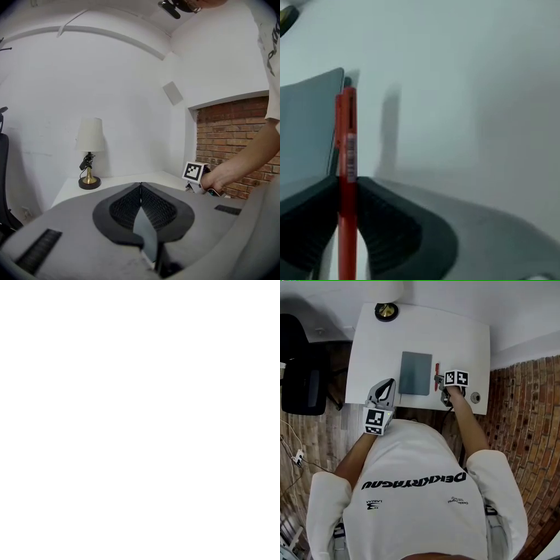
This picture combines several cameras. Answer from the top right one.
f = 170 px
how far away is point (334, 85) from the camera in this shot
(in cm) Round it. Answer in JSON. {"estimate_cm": 16}
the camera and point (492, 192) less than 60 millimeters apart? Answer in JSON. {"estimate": false}
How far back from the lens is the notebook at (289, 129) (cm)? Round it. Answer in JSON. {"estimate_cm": 16}
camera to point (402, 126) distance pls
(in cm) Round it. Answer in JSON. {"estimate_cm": 15}
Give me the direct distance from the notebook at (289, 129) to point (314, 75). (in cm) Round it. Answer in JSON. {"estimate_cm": 9}
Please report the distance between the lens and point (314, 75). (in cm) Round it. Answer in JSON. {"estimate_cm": 20}
